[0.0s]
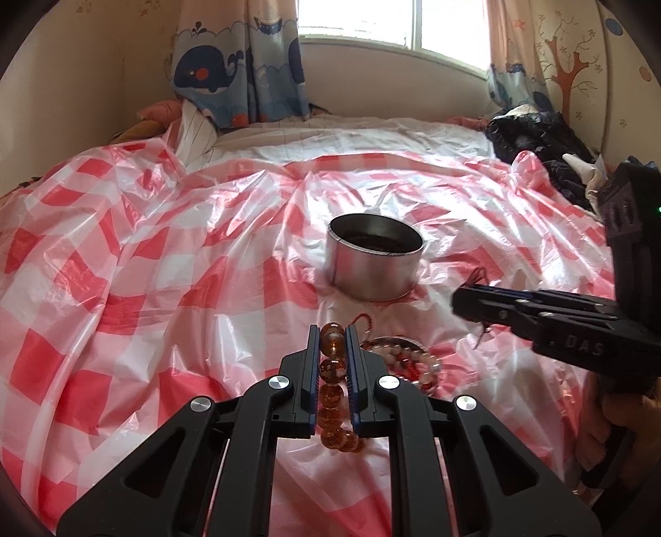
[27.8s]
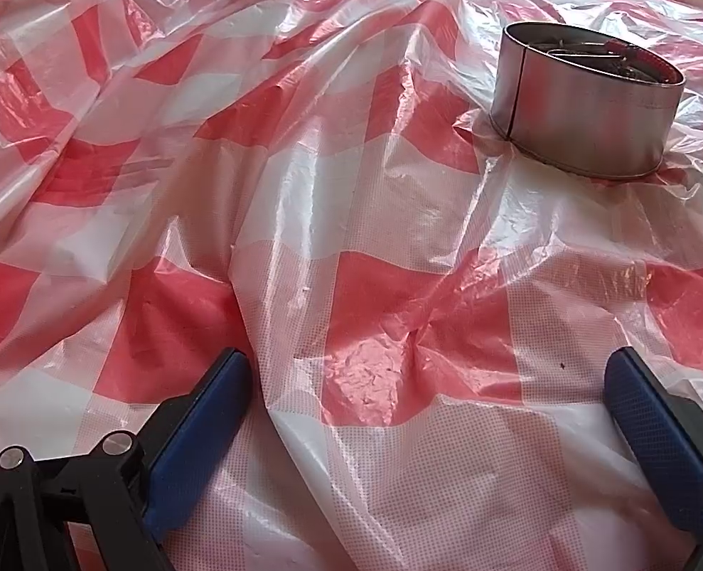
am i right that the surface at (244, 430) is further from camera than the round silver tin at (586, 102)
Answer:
no
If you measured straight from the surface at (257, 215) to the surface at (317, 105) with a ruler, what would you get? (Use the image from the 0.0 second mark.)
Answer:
Close to 36.9 inches.
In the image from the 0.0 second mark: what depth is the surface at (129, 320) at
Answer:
It's about 7.5 inches away.
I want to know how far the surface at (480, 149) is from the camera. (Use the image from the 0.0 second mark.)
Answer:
Depth: 31.1 inches.
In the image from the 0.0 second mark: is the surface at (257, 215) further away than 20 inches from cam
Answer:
no
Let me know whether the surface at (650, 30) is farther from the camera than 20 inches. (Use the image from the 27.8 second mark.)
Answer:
no
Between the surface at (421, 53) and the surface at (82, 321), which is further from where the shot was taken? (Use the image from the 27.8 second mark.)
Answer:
The surface at (421, 53) is the farther one.
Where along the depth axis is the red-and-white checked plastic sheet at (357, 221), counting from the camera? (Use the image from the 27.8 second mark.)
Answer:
6.1 inches or so.
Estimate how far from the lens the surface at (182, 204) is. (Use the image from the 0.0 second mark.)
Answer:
Estimated at 14.6 inches.
